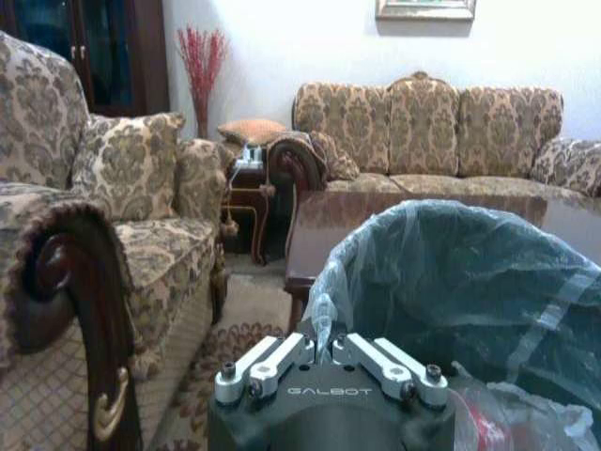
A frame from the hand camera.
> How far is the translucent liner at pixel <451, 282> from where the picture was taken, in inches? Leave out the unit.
10.3
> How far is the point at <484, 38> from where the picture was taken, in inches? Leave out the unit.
100.2
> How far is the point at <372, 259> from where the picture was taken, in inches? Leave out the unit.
9.7
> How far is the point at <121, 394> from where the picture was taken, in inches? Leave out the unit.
29.6
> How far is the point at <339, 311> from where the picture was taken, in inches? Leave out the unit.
8.3
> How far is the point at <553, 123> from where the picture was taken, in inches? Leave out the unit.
91.0
